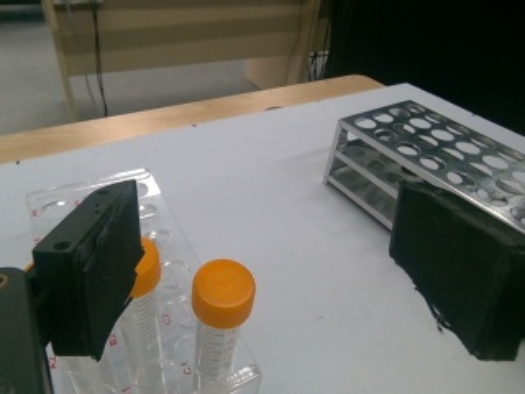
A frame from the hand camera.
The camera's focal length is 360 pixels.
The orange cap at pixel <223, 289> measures 1.9cm across.
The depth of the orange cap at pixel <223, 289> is 11.5cm.
